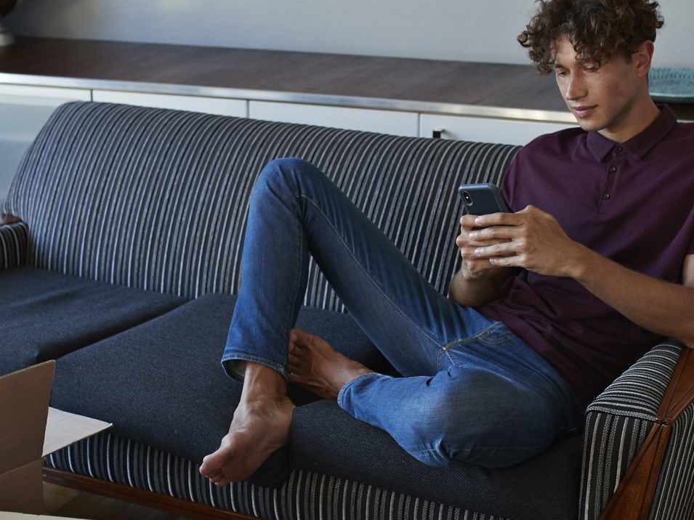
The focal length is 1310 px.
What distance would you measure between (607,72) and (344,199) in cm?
51

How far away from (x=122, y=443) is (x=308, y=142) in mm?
819

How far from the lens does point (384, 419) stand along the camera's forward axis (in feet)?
6.81

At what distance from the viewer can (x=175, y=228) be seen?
286cm

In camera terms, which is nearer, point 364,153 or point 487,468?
point 487,468

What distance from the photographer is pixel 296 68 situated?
3.55 metres

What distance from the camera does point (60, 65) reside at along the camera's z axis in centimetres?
363

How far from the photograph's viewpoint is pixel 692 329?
6.92 ft

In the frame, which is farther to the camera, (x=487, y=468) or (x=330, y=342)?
(x=330, y=342)

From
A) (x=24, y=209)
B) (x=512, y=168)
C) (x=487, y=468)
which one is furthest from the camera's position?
(x=24, y=209)

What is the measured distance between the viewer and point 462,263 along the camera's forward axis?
243 cm

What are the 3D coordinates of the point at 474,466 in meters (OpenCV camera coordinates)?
(0.19, 0.31, 1.99)

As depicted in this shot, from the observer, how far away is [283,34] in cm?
386

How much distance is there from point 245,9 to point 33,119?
74 cm

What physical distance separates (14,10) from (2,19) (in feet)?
0.19

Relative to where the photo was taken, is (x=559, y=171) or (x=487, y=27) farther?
(x=487, y=27)

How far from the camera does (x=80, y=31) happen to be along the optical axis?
4138 mm

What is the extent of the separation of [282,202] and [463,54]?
150cm

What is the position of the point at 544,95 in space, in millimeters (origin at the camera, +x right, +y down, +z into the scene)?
(473, -394, 3134)

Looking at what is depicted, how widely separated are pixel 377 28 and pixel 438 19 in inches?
7.4

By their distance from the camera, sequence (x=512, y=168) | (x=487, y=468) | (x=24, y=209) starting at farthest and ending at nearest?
(x=24, y=209) → (x=512, y=168) → (x=487, y=468)

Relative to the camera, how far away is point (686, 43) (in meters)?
3.40

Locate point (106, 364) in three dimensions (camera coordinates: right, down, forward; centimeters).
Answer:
(-44, 19, 238)
